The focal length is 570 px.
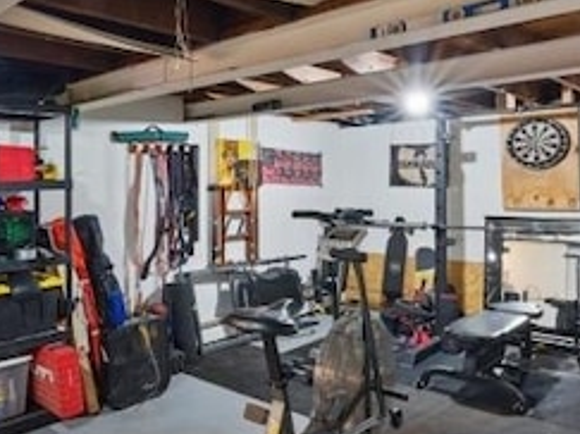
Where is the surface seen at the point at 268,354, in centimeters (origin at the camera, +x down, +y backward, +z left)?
(57, -247, 12)

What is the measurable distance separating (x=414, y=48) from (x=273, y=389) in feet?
6.32

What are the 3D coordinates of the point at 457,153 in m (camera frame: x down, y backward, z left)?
(-0.71, -6.88, -1.67)

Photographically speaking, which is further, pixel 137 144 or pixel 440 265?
pixel 440 265

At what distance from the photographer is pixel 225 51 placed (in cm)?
288

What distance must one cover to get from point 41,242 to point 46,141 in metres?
0.84

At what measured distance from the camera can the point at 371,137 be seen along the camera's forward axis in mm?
7345

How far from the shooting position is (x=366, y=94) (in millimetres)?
3846

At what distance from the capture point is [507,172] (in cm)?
664

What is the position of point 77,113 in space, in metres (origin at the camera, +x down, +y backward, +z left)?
(-0.78, -3.96, 1.59)

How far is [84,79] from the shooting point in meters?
3.78

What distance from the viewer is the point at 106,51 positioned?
3.34 meters

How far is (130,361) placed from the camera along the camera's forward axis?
150 inches

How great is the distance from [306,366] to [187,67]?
2622mm

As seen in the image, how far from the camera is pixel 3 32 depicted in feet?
9.15

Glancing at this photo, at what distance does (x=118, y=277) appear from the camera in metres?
4.50

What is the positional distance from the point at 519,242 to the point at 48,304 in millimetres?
4733

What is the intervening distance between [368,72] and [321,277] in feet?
10.4

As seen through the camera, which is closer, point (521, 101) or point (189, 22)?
point (189, 22)

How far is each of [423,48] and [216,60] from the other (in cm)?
112

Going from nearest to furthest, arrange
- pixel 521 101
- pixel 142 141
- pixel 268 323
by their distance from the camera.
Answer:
pixel 268 323 < pixel 142 141 < pixel 521 101

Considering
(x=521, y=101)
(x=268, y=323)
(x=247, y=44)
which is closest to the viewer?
(x=268, y=323)

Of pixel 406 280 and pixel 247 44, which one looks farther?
pixel 406 280
